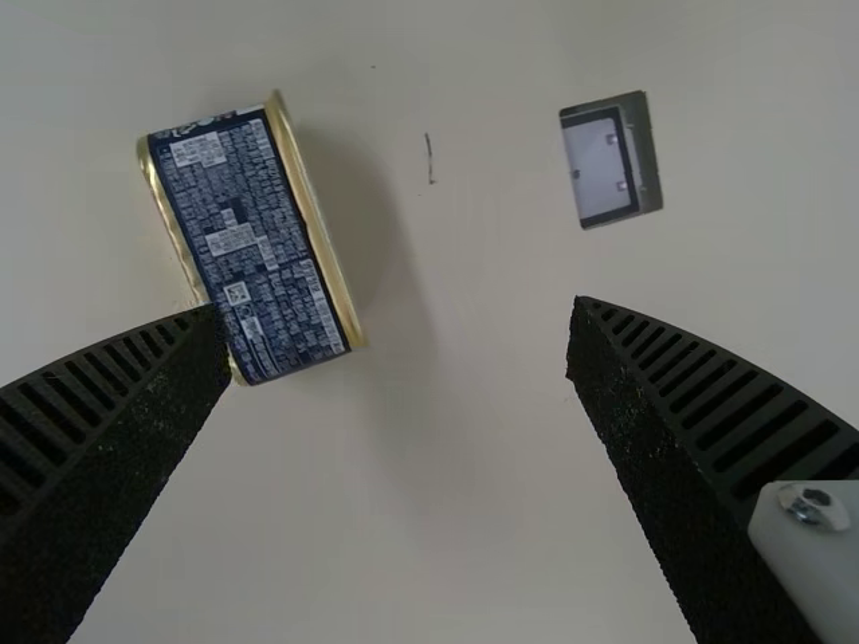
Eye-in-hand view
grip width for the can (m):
0.049
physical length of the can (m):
0.091
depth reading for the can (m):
0.177
